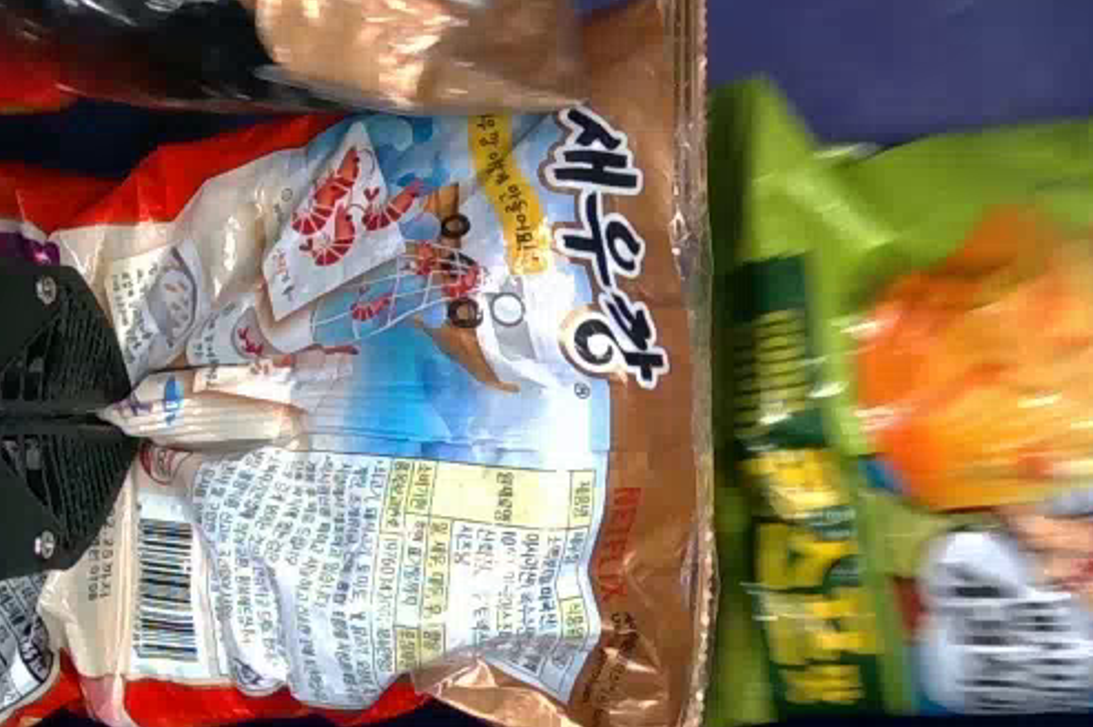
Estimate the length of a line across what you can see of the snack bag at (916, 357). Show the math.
Real size ≈ 13.6 cm
Edge pixels: (916, 142), (916, 712)
Size in pixels = 712 − 142 = 570 px
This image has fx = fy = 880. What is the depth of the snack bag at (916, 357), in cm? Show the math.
Distance = focal length × real size / size in pixels = 880 × 13.6 / 570 = 21.0 cm
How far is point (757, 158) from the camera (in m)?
0.20
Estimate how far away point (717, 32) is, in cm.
23.4
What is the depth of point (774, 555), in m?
0.20
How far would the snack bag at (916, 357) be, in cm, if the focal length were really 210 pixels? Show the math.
Distance = focal length × real size / size in pixels = 210 × 13.6 / 570 = 5.0 cm
